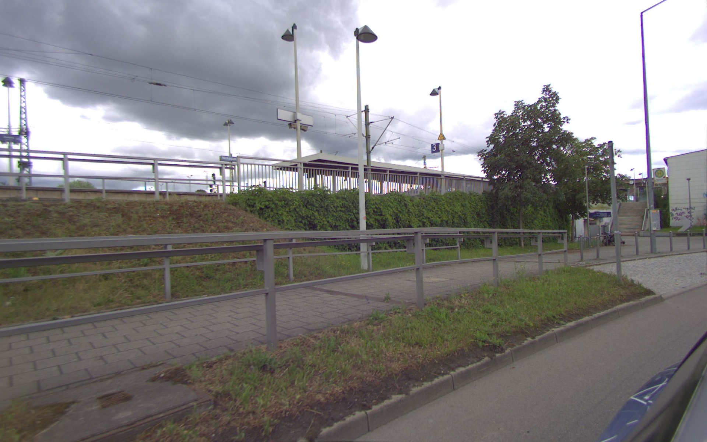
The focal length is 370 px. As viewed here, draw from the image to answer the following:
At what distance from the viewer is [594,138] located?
31389mm

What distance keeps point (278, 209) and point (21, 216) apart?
221 inches

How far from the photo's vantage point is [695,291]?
747 centimetres

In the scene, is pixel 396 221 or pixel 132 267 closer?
pixel 132 267

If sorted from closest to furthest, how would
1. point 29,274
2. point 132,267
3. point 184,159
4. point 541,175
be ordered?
point 29,274, point 132,267, point 184,159, point 541,175

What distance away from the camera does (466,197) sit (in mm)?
19470

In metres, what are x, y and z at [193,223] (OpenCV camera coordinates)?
(-3.47, 0.14, 8.20)

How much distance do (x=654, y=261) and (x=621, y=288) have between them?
302 inches

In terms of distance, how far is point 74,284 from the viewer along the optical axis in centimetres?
566

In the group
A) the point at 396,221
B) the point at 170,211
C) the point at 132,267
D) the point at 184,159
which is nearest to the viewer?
the point at 132,267

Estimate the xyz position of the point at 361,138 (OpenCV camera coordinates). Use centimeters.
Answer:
(33, -192, 933)

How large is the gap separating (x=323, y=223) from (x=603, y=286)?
762 centimetres

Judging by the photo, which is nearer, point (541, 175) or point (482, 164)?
point (541, 175)

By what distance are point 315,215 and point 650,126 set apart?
14.9 meters

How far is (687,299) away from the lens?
22.2 feet

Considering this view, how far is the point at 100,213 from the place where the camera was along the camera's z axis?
7.43 meters

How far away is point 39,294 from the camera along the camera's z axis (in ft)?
17.2

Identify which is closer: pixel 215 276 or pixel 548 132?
pixel 215 276

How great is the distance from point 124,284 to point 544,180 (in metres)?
22.0

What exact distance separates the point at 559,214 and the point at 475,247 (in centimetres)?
1553

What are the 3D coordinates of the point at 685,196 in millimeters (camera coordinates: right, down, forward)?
(42080, -2434, 45617)

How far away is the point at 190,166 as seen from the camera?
976 centimetres

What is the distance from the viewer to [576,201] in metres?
30.5
